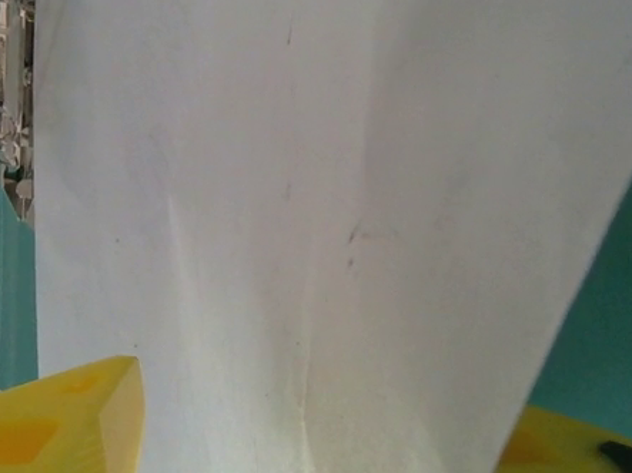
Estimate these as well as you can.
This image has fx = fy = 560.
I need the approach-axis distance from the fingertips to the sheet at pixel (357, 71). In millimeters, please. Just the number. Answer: 64
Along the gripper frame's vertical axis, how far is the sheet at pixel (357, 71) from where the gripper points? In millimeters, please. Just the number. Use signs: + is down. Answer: -37
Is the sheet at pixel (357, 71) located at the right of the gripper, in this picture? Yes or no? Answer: yes
